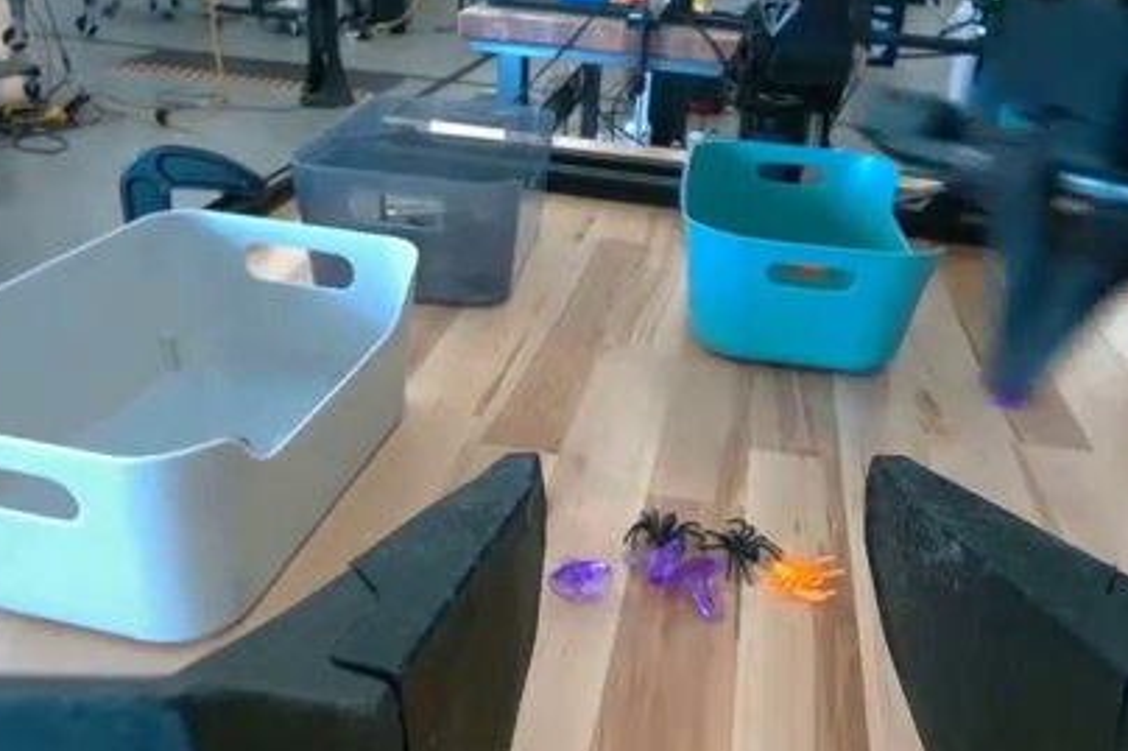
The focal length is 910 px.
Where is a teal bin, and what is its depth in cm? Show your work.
Position in the image: (808, 272)
Edge pixels: (689, 243), (930, 271)
Apparent span = sqrt((930 - 689)**2 + (271 - 243)**2) = 243 px
True span ~ 12.7 cm
Depth = focal length * true span / apparent span = 910 * 12.7 / 243 = 47.6 cm
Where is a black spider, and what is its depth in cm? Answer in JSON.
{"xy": [746, 548], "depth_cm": 37.0}
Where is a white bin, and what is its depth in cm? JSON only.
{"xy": [113, 431], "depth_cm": 40.5}
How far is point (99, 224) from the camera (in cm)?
288.1
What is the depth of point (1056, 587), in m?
0.072
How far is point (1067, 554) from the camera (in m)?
0.079
